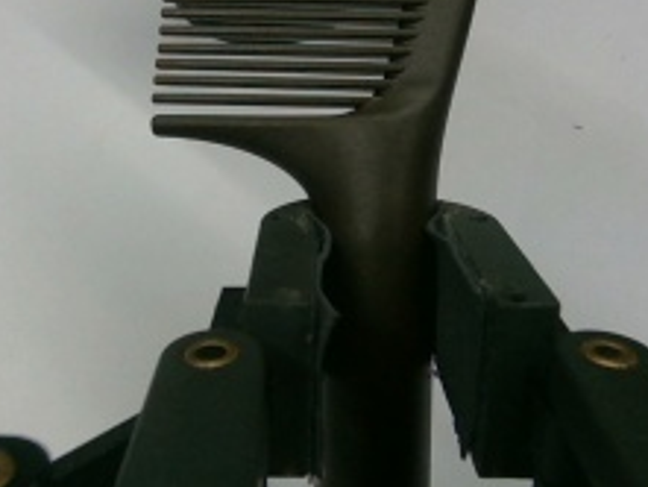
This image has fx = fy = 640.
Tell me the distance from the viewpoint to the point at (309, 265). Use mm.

83 mm

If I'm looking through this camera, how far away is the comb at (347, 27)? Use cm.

9.7 cm

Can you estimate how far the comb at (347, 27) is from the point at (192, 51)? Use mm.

24 mm

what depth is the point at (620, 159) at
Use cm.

22.2 cm

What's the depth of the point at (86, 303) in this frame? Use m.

0.200 m

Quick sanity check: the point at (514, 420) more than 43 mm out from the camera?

yes

